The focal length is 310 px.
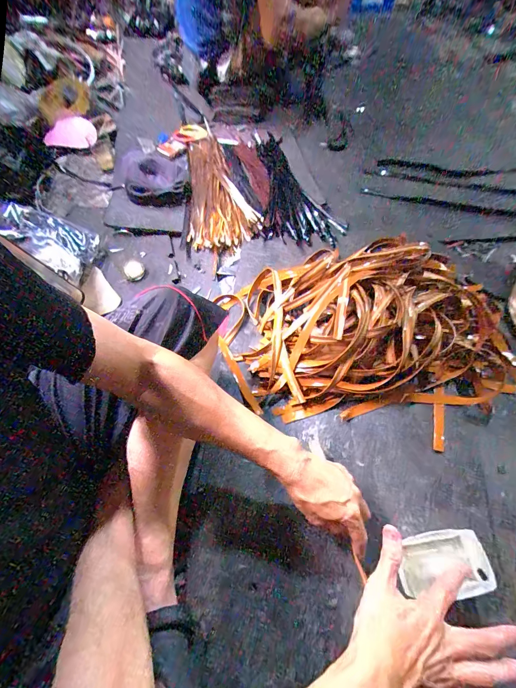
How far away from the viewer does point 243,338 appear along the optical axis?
635mm

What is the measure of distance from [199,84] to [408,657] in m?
1.69

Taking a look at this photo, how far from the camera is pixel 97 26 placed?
1426 mm

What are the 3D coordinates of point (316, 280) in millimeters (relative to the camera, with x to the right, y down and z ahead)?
(116, -125, 619)

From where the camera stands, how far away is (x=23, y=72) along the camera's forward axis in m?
1.21

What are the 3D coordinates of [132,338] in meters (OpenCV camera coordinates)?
(-0.143, -0.006, 0.357)

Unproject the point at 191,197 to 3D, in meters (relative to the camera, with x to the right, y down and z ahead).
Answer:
(-0.200, -0.442, 0.943)

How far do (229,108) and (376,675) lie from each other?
1.52 m

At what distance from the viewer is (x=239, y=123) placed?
1.20 meters

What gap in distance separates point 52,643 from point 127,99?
1.65 metres

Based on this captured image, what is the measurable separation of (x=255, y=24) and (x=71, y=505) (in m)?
1.17

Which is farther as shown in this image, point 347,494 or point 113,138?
point 113,138

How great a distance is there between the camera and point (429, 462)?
1.568ft

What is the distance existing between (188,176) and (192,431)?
2.951 ft

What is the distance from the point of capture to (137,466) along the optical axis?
42.5 cm

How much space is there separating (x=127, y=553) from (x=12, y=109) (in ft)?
4.45

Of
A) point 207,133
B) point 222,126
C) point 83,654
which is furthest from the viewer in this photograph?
point 222,126

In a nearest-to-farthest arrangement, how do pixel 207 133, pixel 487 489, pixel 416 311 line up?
pixel 487 489, pixel 416 311, pixel 207 133

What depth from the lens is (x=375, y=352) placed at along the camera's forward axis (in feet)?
1.70

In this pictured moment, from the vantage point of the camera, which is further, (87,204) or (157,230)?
(87,204)

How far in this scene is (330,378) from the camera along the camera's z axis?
52.9cm

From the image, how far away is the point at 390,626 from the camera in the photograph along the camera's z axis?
297 millimetres

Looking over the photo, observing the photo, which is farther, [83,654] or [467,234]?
[467,234]
